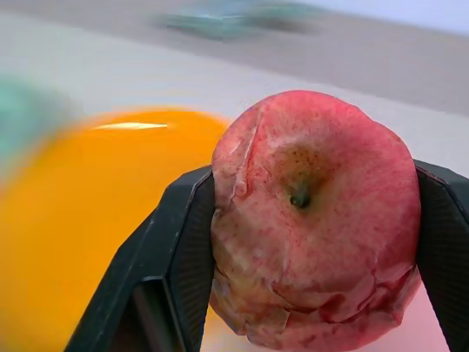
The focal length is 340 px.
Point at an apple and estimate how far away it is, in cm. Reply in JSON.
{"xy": [316, 226], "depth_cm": 7.8}
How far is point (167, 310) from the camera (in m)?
0.061
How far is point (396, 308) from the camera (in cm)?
8.1
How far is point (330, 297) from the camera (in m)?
0.072
